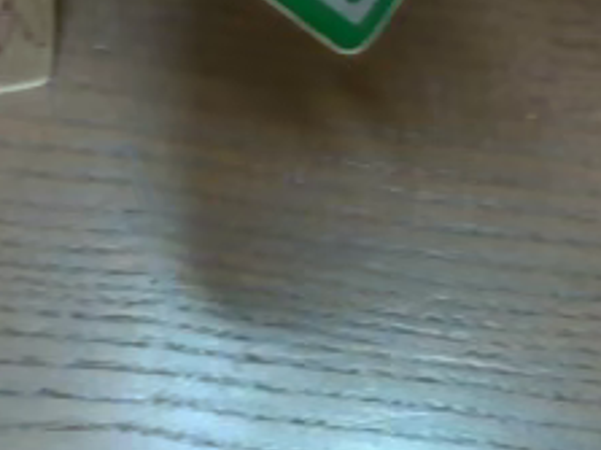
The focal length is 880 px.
Point column 122, row 238 is how far from the camera? Use a full sentence.
Answer: From the lens, point column 122, row 238 is about 150mm away.
How far from the camera would you say point column 392, row 311 is? Use a full sentence.
Answer: The estimated depth of point column 392, row 311 from the camera is 151mm.
how far apart point column 122, row 397 and point column 163, row 149
Use a full sentence.
Answer: The distance from point column 122, row 397 to point column 163, row 149 is 44mm.
From the camera, how far is point column 163, row 149? Use a full sentence.
Answer: Point column 163, row 149 sits 147mm from the camera.
